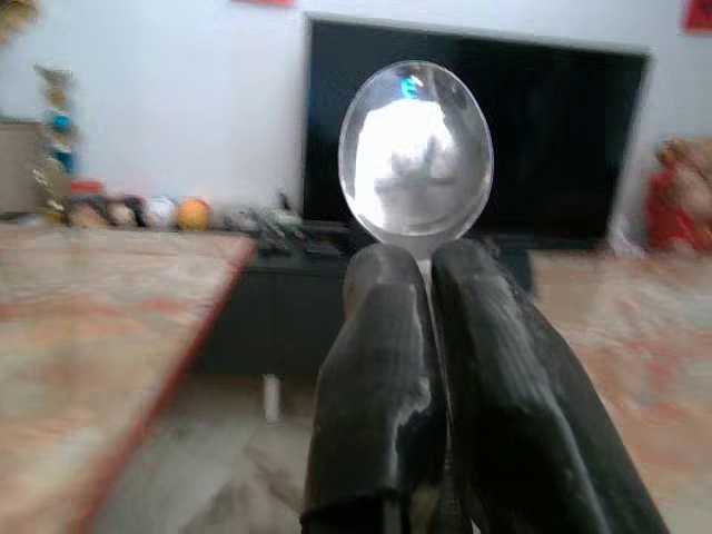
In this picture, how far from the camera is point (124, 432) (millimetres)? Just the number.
322

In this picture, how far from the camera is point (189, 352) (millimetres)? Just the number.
457

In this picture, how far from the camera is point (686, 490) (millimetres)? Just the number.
303

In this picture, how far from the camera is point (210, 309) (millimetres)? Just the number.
540

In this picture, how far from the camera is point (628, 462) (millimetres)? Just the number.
62

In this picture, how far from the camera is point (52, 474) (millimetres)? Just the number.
281

